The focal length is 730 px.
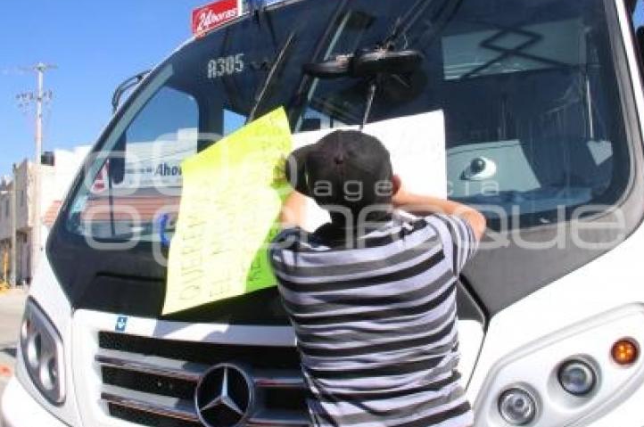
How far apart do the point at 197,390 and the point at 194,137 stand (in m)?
1.38

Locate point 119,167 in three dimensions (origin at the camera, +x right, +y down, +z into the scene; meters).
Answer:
(-0.92, -0.21, 3.37)

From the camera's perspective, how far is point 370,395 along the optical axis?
1.80 m

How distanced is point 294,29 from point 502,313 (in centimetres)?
168

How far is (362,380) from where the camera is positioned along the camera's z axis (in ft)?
5.90

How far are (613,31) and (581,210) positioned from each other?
0.76 m

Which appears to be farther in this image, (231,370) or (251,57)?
(251,57)

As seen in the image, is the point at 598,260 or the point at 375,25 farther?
the point at 375,25

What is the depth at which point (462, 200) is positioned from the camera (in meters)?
2.40

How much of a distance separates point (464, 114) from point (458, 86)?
0.13m

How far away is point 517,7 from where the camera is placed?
279 cm

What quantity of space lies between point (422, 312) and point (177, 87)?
6.86 ft

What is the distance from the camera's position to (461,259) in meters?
1.86

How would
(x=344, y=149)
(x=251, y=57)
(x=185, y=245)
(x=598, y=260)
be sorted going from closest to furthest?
(x=344, y=149) < (x=598, y=260) < (x=185, y=245) < (x=251, y=57)

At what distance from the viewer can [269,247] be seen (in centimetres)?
203

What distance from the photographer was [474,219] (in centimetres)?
205

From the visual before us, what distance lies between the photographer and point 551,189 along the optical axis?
7.65 feet

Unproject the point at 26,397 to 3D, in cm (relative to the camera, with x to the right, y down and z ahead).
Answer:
(-114, 71, 286)

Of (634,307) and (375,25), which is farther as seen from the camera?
(375,25)

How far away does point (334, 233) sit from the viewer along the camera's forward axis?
1.87m

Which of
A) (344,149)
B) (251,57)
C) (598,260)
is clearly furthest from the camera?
(251,57)

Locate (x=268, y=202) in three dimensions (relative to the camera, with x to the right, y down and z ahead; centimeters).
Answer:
(-18, -4, 249)

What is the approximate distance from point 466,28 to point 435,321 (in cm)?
143
